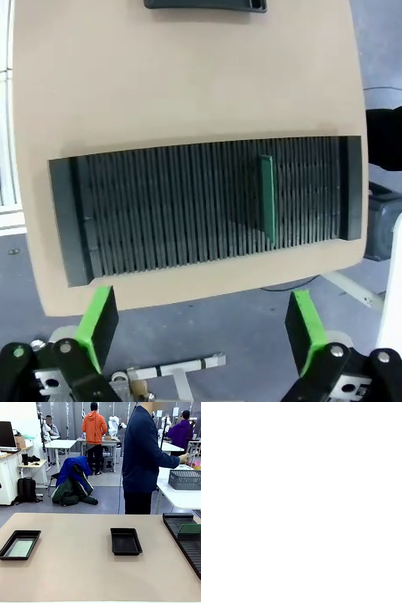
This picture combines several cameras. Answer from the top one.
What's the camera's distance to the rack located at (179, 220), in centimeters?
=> 45.7
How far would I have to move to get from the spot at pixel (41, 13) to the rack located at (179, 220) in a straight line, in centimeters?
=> 38.7
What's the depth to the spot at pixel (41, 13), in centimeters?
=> 38.4
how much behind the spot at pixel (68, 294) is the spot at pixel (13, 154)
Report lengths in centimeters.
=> 6.9
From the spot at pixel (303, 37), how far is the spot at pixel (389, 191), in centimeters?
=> 108.9
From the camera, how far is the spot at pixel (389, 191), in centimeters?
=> 129.0
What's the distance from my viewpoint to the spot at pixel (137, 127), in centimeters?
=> 44.7
